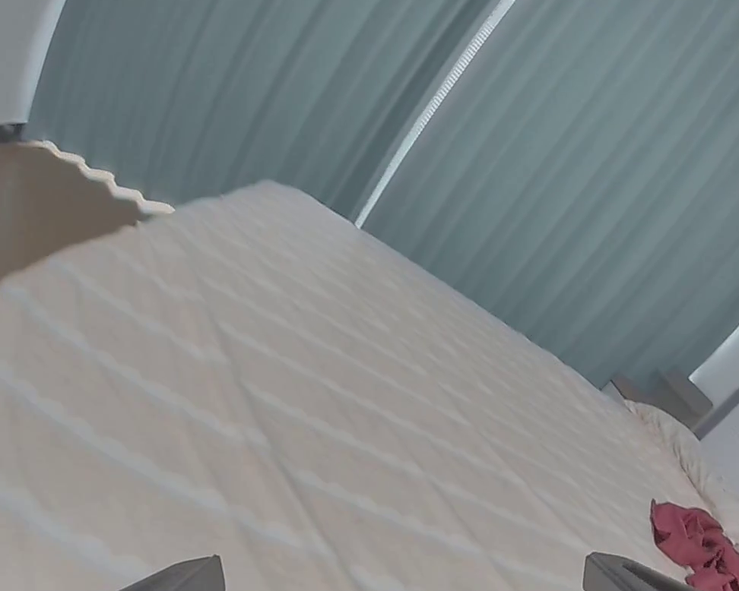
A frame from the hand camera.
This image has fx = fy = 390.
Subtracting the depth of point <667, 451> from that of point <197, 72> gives 285 mm.
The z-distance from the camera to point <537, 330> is 1658 mm.
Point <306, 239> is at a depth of 879 mm.
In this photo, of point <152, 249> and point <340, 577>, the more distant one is point <152, 249>.
